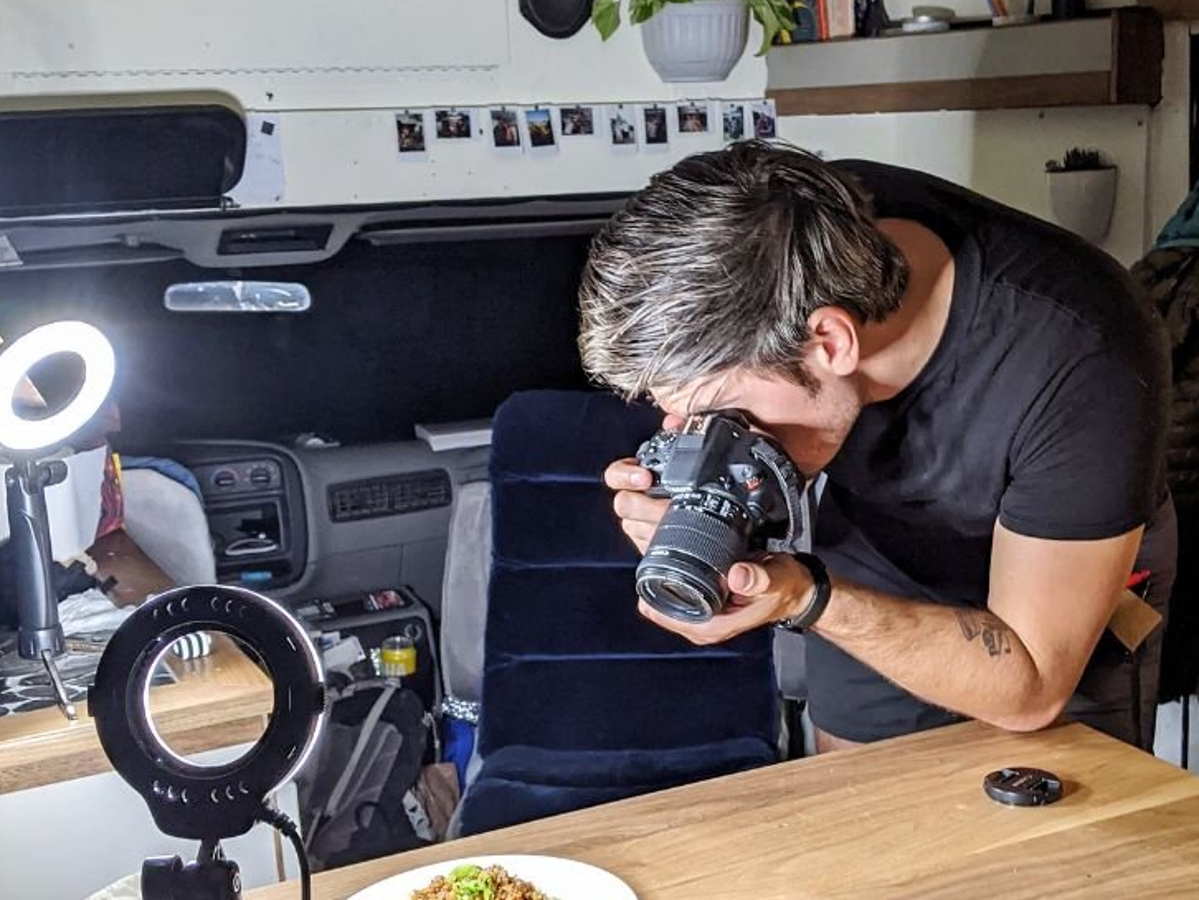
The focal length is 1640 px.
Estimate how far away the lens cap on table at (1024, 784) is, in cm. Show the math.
Edge pixels: (983, 787), (1064, 787)
Physical span ≈ 7.9 cm
Apparent span = 1064 − 983 = 81 px
Depth = focal length × physical span ÷ apparent span = 1640 × 7.9 ÷ 81 = 160.0 cm
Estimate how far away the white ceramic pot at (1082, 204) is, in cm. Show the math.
Edge pixels: (1097, 168), (1097, 244)
Physical span ≈ 14.5 cm
Apparent span = 244 − 168 = 76 px
Depth = focal length × physical span ÷ apparent span = 1640 × 14.5 ÷ 76 = 312.9 cm
